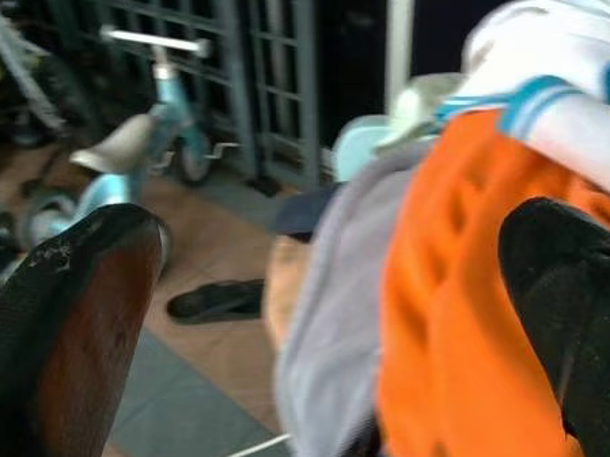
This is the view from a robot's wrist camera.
1. What is the direct line distance between the orange cloth @ <473, 324> and the surface at <207, 314> in inches?
36.8 inches.
2. which of the orange cloth @ <473, 324> and the surface at <230, 361> does the camera see from farther away
The surface at <230, 361>.
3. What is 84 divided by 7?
It's 12
4. So how much further back is the surface at <549, 42> than the surface at <139, 301>, then in inches?
7.6 inches.
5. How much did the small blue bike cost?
I can't tell the bike's price from a photo.
6. How far into the scene is the surface at <74, 439>, counting from the camera in inches?
2.7 inches.
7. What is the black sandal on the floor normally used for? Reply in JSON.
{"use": "wearing on a foot"}
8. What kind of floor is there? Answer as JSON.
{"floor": "brown and grey tiles"}
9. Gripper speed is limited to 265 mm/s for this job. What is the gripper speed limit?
The gripper speed limit is 265 mm/s.
